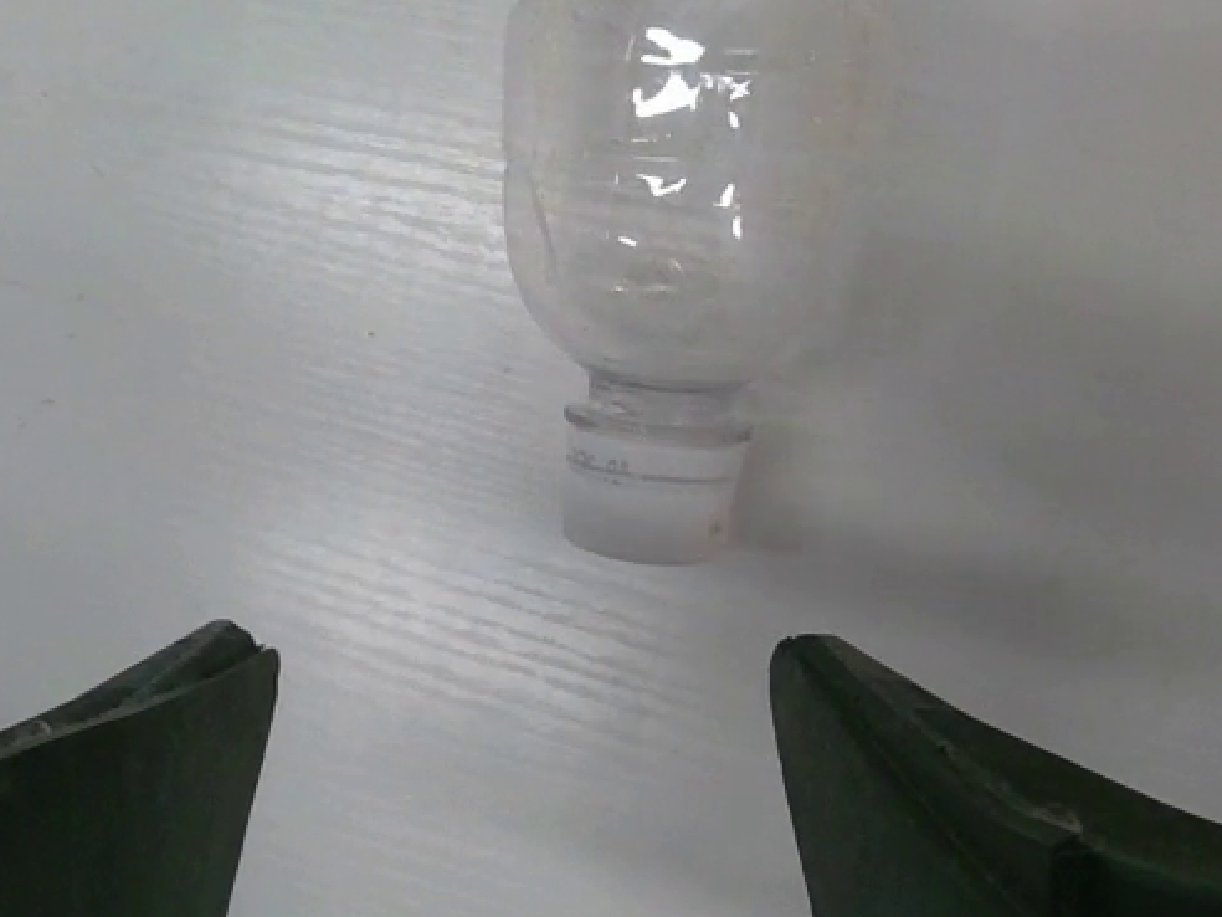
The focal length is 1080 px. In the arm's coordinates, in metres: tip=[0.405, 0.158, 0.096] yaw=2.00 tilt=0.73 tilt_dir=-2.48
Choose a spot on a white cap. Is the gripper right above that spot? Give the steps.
White cap: at (649, 485)
Spot straight below the gripper: (598, 538)
Gap right in the image ≈ 0.014 m
Gap up in the image ≈ 0.018 m
Image right, in the arm's axes = (cos(yaw), sin(yaw)) = (cos(2.00), sin(2.00)) = (-0.416, 0.909)
Image up, in the arm's axes = (-sin(yaw), cos(yaw)) = (-0.909, -0.416)
Move = gap right · image right + gap up · image up = 0.014 · (-0.416, 0.909) + 0.018 · (-0.909, -0.416) = (-0.022, 0.005) m
Goal = tip + move = (0.405, 0.158) + (-0.022, 0.005) = (0.383, 0.163) m
Distance to move = √((-0.022)² + 0.005²) = 0.023 m
Lined up (within 0.02 m)? 0.023 ≥ 0.02, so no
